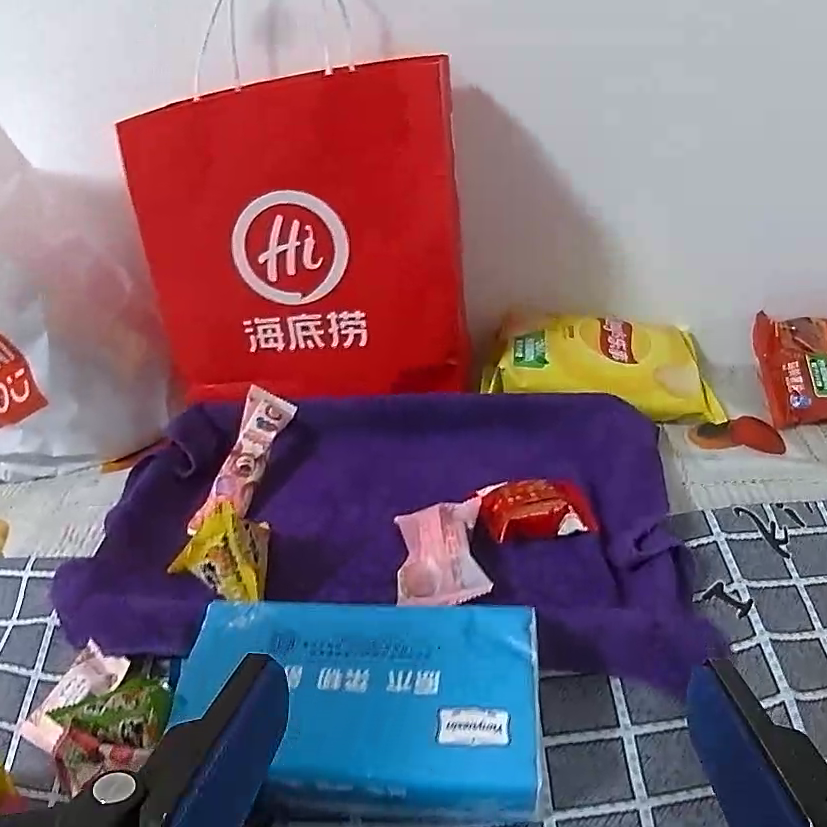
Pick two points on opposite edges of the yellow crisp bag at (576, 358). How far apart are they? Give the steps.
True size ≈ 16.7 cm
Edges: (498, 346), (704, 380)
Apparent size = √((704 - 498)² + (380 - 346)²) = 209 px
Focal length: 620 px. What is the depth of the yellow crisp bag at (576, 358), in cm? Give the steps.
Distance = focal length · true size / apparent size = 620 · 16.7 / 209 = 49.5 cm
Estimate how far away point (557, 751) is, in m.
0.269
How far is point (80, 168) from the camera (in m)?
0.399
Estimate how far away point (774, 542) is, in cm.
35.9
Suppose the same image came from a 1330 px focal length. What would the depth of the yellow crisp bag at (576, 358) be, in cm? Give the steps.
Distance = focal length · true size / apparent size = 1330 · 16.7 / 209 = 106.3 cm
